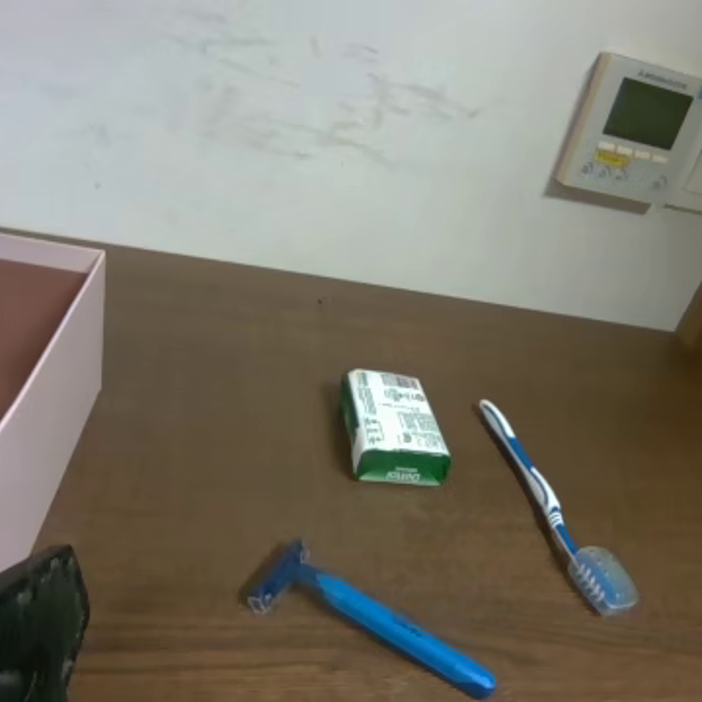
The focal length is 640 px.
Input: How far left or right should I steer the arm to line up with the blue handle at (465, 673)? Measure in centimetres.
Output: right by 3.3
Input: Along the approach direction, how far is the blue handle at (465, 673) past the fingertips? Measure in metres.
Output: 0.120
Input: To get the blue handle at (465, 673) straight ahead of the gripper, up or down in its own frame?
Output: down
